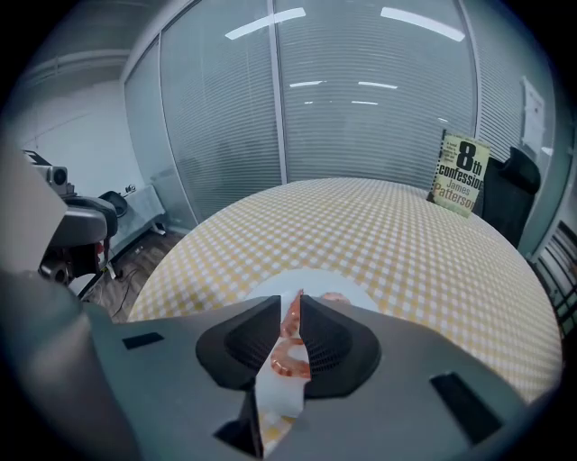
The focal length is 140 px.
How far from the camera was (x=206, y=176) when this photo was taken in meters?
0.97

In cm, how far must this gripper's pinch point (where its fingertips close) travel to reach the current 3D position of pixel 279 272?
8.1

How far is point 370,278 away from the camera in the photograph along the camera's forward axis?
0.16m

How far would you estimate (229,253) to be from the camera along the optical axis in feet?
0.74

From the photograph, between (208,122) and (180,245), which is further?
(208,122)

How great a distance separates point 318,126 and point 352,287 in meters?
0.73

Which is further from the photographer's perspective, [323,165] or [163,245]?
[163,245]

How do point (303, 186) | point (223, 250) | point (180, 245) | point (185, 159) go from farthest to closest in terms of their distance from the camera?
point (185, 159) → point (303, 186) → point (180, 245) → point (223, 250)

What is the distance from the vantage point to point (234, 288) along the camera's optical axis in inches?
6.57

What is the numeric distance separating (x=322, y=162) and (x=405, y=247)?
62.2 cm

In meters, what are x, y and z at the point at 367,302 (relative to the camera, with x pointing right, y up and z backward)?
(0.086, -0.081, -0.128)

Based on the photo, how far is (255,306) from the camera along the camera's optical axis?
7.9 centimetres

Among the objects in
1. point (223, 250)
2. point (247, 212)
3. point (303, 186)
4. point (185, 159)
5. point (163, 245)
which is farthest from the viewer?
point (163, 245)

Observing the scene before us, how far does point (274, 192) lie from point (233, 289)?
372mm

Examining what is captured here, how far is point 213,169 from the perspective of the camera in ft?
3.00

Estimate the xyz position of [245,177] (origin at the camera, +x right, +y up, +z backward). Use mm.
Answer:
(-298, 352, -876)

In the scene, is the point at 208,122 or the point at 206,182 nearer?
the point at 208,122

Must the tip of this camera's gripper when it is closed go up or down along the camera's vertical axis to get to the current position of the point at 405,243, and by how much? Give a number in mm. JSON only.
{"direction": "up", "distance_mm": 27}

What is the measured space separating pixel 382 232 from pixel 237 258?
0.27 meters

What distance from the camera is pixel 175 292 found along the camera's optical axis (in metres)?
0.16

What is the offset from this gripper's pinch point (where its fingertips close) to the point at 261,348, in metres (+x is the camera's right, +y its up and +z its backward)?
(-0.011, -0.026, 0.034)

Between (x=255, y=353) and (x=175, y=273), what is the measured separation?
0.701 feet

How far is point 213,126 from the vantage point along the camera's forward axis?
0.72 metres

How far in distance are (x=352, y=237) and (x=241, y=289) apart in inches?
7.95

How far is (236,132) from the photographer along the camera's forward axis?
2.338ft

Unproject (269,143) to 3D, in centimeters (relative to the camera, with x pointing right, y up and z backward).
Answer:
(-11.6, 49.4, -70.6)

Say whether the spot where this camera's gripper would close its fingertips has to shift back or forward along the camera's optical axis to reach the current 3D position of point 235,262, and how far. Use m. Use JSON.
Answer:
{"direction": "forward", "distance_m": 0.101}
